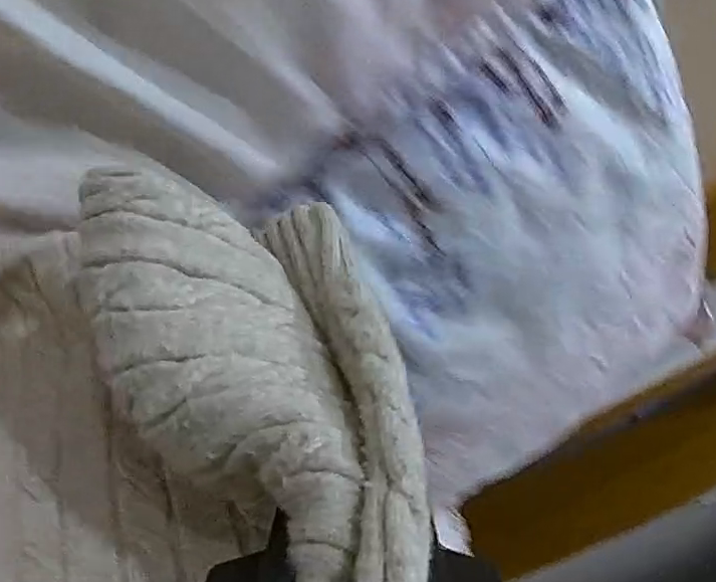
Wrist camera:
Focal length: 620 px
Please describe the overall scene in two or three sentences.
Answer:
A creased, greyish-beige, soft-looking form stands in the foreground, with dark parts visible at its base. Behind it is a large expanse of pale fabric, part of which bears blurred blue and purple markings. A brown, wood-coloured surface runs diagonally along the lower right.
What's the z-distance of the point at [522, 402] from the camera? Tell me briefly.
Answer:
About 17.7 in.
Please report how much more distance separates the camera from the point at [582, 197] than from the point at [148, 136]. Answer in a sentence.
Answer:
That's about 5.9 in.
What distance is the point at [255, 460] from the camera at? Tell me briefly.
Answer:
Looks like 4.0 in.
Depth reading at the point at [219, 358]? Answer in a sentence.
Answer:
The depth is 4.2 in.
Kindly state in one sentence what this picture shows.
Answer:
The picture shows a close view of a wrinkled, greyish-beige, soft-looking form in front of pale material with blue and purple markings, beside a brown edge.
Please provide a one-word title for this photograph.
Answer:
Fabrics
